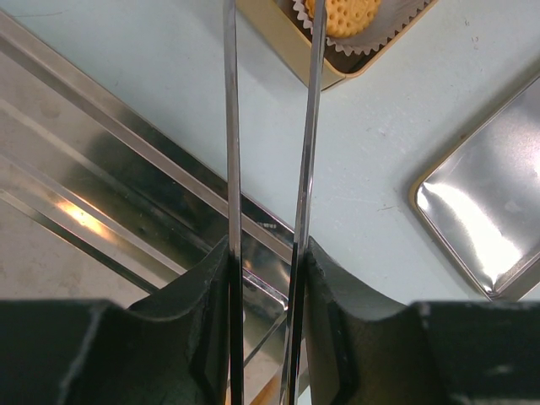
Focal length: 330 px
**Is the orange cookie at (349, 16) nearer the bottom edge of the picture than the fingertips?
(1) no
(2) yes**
(1) no

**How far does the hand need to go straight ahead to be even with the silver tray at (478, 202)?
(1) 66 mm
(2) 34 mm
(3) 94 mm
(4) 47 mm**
(1) 66 mm

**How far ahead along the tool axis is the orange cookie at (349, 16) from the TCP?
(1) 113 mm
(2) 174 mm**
(1) 113 mm

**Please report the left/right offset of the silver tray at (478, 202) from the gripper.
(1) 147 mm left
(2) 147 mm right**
(2) 147 mm right

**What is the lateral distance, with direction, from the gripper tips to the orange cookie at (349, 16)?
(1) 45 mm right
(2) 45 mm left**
(1) 45 mm right

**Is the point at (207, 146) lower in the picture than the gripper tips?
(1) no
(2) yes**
(1) no

